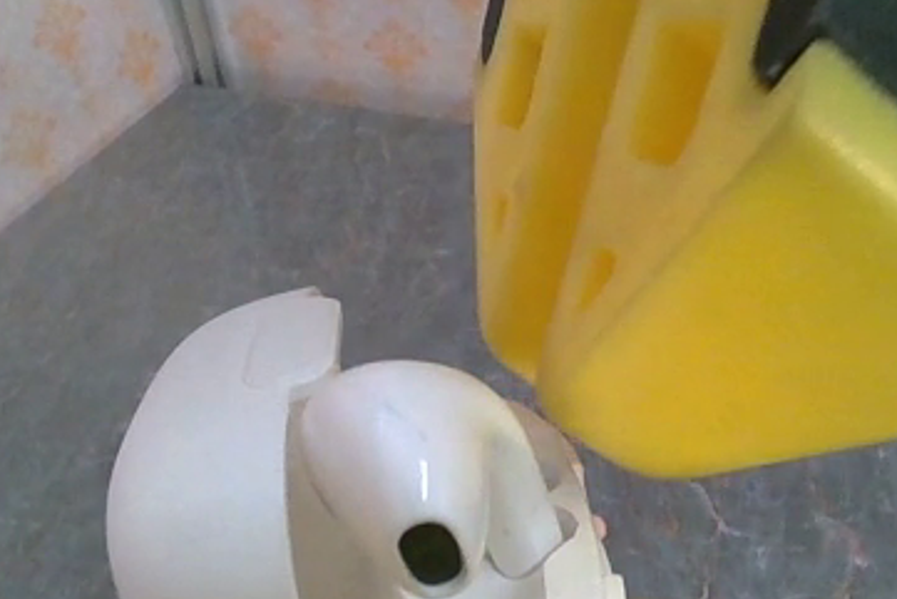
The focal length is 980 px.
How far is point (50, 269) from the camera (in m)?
0.695
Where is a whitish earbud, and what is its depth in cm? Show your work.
Location: (418, 453)
Endpoints: (372, 366), (473, 569)
Size in the image = √((473 − 372)² + (569 − 366)²) = 227 px
Actual size ≈ 1.5 cm
Depth = focal length × actual size / size in the image = 980 × 1.5 / 227 = 6.5 cm
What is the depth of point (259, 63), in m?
0.918
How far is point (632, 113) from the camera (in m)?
0.071
